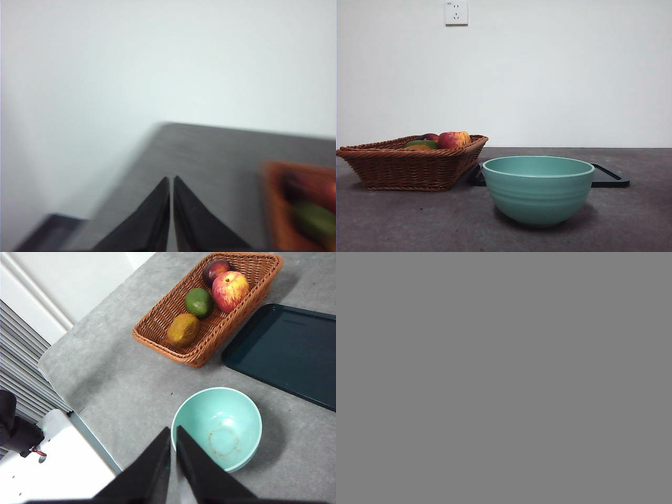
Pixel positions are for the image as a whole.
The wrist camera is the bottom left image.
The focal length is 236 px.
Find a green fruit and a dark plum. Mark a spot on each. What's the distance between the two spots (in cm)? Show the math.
Green fruit: at (199, 303), depth: about 47.7 cm
Dark plum: at (215, 270), depth: about 50.5 cm
Difference across the image: about 8.7 cm
Depth difference = 50.5 - 47.7 = 2.8 cm
Total distance = sqrt(difference across the image^2 + depth difference^2) = sqrt(8.7^2 + 2.8^2) = 9.1 cm
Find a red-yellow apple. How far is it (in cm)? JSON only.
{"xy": [230, 290], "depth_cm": 43.7}
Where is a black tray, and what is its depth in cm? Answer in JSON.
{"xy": [286, 348], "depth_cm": 39.6}
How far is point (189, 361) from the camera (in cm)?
38.8
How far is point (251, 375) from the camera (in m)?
0.390
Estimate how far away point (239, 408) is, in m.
0.341
